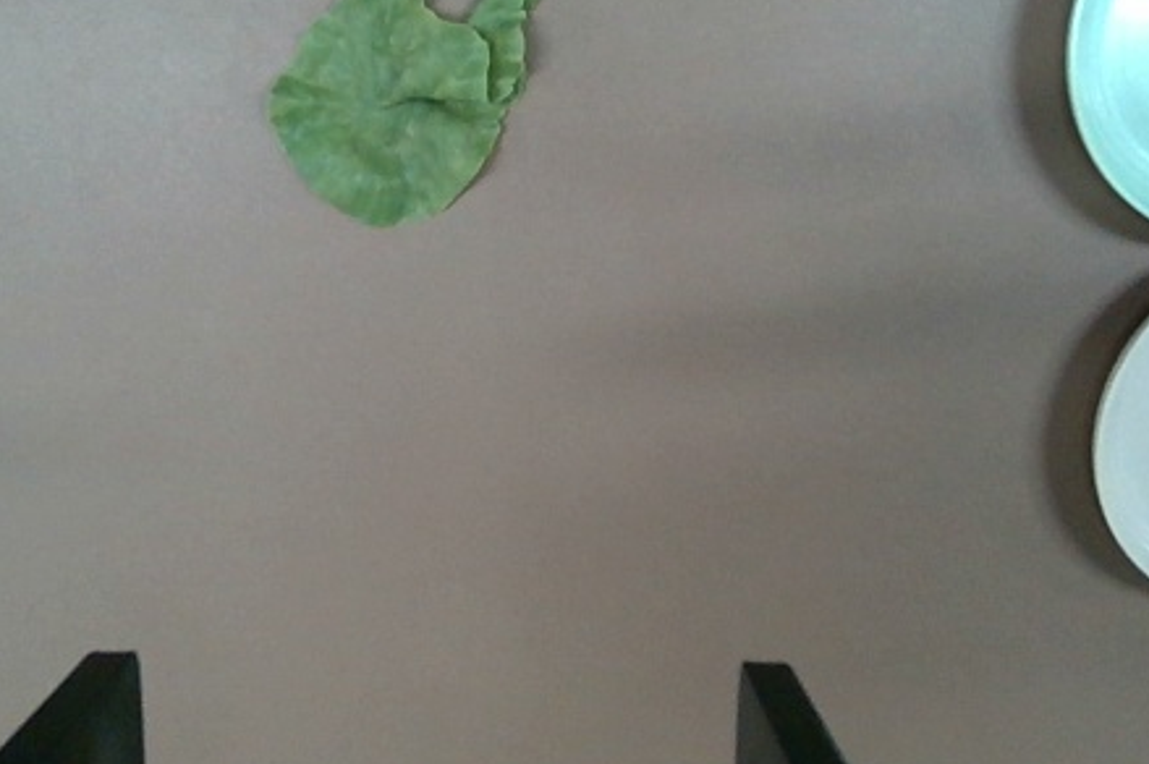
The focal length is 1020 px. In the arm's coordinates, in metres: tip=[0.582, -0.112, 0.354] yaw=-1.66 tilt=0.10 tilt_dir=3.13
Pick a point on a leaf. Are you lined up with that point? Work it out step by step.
Leaf: at (388, 105)
Where the gripper would land: (479, 319)
Error right in the image: about -0.041 m
Error up in the image: about 0.107 m
Image right, in the arm's axes = (cos(yaw), sin(yaw)) = (cos(-1.66), sin(-1.66)) = (-0.089, -0.996)
Image up, in the arm's axes = (-sin(yaw), cos(yaw)) = (0.996, -0.089)
Move = error right * image right + error up * image up = -0.041 * (-0.089, -0.996) + 0.107 * (0.996, -0.089) = (0.110, 0.031) m
Goal = tip + move = (0.582, -0.112) + (0.110, 0.031) = (0.692, -0.081) m
Length of the move = sqrt(0.110^2 + 0.031^2) = 0.114 m
Lined up (within 0.02 m)? 0.114 >= 0.02, so no
